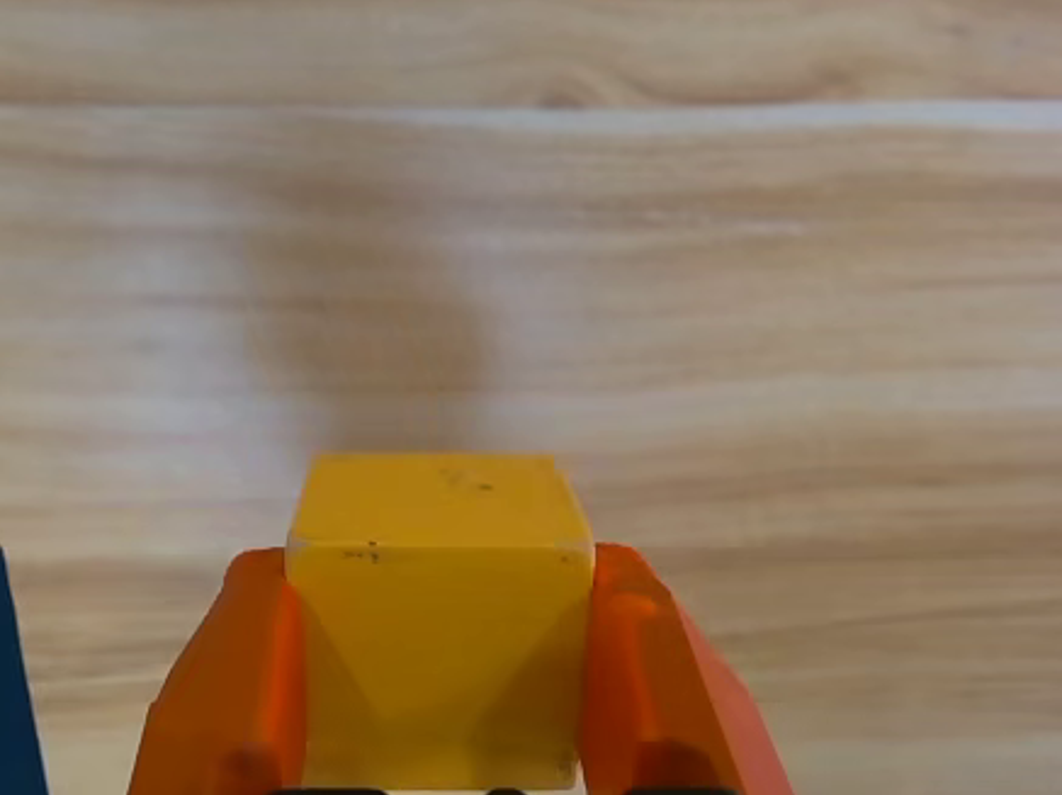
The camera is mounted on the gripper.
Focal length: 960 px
### With the gripper opened to 0.8 inches, will the yellow cube fit between the fingers? Answer in JSON.
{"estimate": false}

